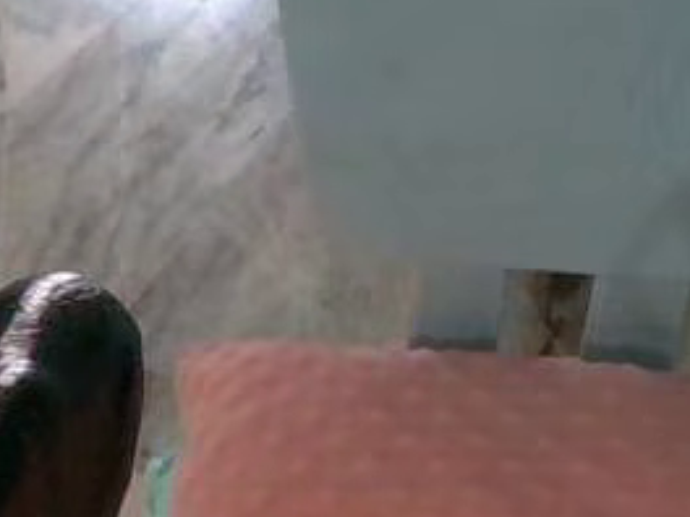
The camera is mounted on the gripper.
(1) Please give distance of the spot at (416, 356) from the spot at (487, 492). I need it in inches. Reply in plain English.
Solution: Straight-line distance, the spot at (416, 356) to the spot at (487, 492): 3.6 in.
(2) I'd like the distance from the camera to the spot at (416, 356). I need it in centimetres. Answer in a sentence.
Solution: Along the camera's viewing axis, the spot at (416, 356) is 49.3 cm out.
